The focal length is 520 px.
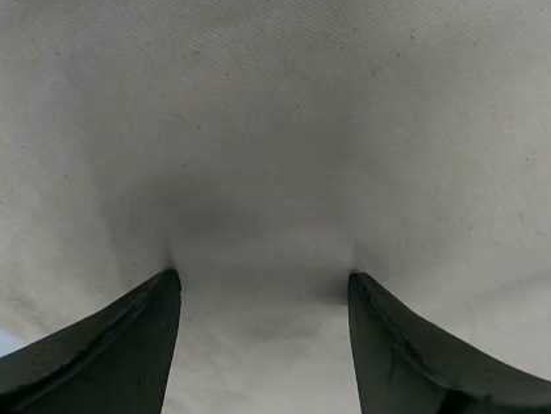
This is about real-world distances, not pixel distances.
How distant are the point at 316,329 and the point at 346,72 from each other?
0.284 feet

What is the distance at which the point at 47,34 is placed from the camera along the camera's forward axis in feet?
0.325

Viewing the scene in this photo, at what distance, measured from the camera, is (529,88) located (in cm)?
11.4

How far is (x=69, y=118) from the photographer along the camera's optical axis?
11.1 centimetres

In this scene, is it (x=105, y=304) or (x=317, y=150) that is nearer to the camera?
(x=317, y=150)

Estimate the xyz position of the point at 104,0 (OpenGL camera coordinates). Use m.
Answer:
(-0.031, 0.038, -0.096)

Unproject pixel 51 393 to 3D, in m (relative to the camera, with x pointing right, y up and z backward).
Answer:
(-0.030, -0.025, -0.069)

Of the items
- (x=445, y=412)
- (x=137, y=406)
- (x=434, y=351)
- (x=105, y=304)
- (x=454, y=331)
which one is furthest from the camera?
(x=454, y=331)

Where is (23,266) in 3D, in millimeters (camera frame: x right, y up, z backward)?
(-67, -16, -137)

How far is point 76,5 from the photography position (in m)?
0.096

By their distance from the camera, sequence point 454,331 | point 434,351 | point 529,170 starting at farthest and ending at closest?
point 454,331 → point 529,170 → point 434,351

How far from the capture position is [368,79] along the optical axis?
11.0 centimetres

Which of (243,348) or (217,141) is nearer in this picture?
(217,141)

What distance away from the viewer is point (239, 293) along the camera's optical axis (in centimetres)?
15.0

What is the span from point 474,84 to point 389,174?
0.028 m

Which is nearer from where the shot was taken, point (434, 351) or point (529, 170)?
point (434, 351)

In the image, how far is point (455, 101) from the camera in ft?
0.377

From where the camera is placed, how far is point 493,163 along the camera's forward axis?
0.127 metres

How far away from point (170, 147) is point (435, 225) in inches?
2.85

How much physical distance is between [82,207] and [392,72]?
0.079 m

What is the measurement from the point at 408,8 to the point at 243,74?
0.114 ft

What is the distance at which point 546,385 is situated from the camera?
70 millimetres

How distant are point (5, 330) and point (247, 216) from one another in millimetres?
85
